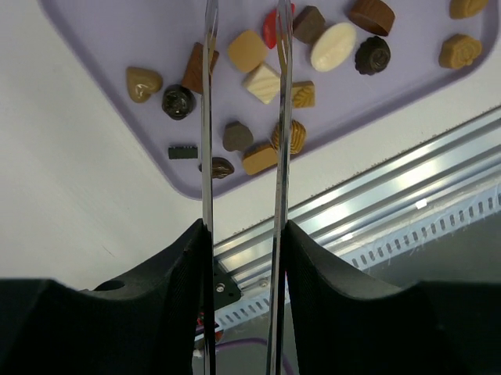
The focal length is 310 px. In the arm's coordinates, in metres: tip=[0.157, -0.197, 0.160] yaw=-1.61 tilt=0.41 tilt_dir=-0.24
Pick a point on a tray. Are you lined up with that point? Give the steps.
Tray: pixel (113, 35)
Going straight down, the gripper lands at: (232, 140)
Offset right in the picture ≈ -0.088 m
Offset up in the picture ≈ 0.082 m
Picture right, in the arm's axes = (cos(yaw), sin(yaw)) = (cos(-1.61), sin(-1.61)) = (-0.039, -0.999)
Picture up, in the arm's axes = (-sin(yaw), cos(yaw)) = (0.999, -0.039)
Move = offset right * picture right + offset up * picture up = -0.088 * (-0.039, -0.999) + 0.082 * (0.999, -0.039) = (0.085, 0.085) m
New position = tip + move = (0.157, -0.197) + (0.085, 0.085) = (0.242, -0.112) m
Distance to move = sqrt(0.085^2 + 0.085^2) = 0.120 m
Lined up (within 0.02 m)? 0.120 >= 0.02, so no
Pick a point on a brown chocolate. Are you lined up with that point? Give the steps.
Brown chocolate: pixel (373, 16)
Going straight down, the gripper lands at: (232, 140)
Offset right in the picture ≈ 0.102 m
Offset up in the picture ≈ 0.096 m
Picture right, in the arm's axes = (cos(yaw), sin(yaw)) = (cos(-1.61), sin(-1.61)) = (-0.039, -0.999)
Picture up, in the arm's axes = (-sin(yaw), cos(yaw)) = (0.999, -0.039)
Move = offset right * picture right + offset up * picture up = 0.102 * (-0.039, -0.999) + 0.096 * (0.999, -0.039) = (0.092, -0.106) m
New position = tip + move = (0.157, -0.197) + (0.092, -0.106) = (0.249, -0.303) m
Distance to move = sqrt(0.092^2 + (-0.106)^2) = 0.140 m
Lined up (within 0.02 m)? 0.140 >= 0.02, so no
